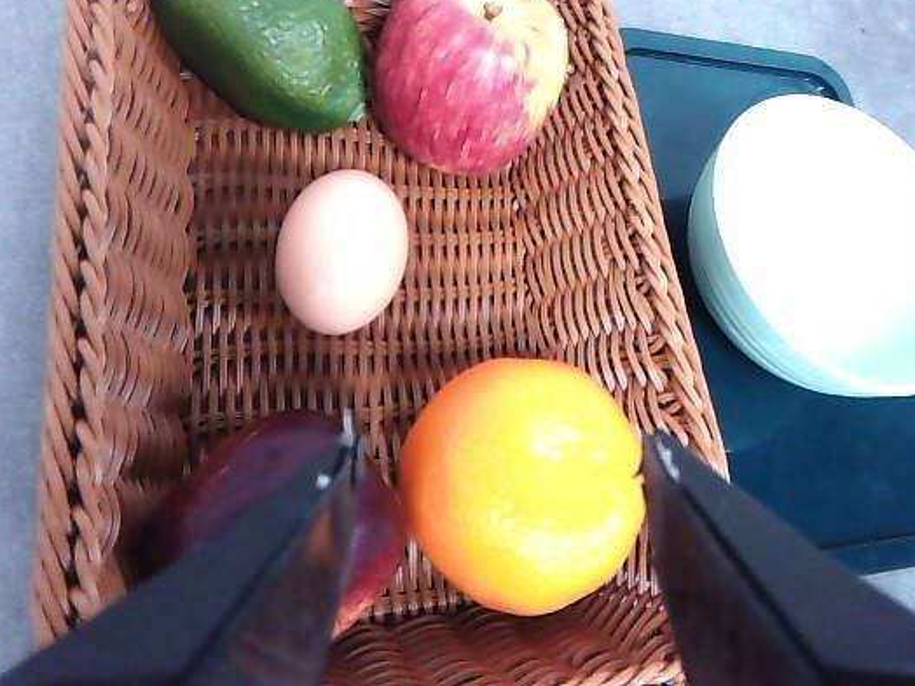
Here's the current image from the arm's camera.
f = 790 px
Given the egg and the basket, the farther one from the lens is the basket.
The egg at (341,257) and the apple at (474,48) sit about eight centimetres from each other.
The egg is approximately four centimetres in width.
